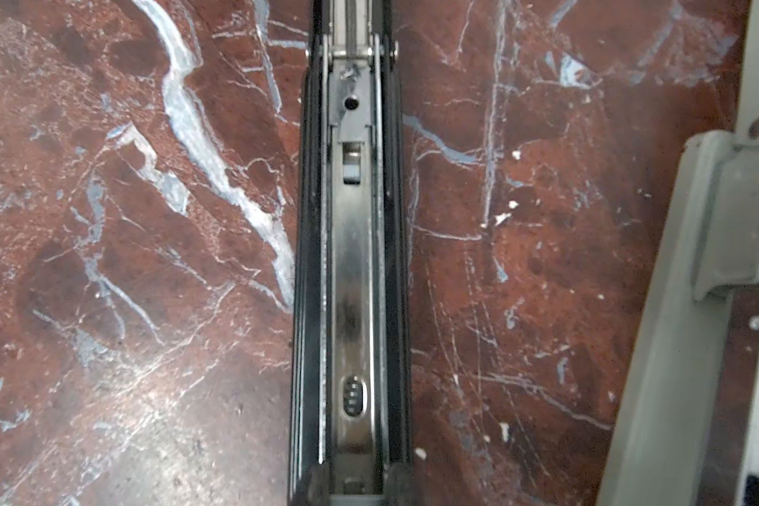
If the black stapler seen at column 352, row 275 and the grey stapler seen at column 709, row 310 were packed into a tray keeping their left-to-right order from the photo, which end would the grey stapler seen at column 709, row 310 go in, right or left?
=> right
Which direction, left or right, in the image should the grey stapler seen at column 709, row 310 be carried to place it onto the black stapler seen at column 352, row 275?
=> left
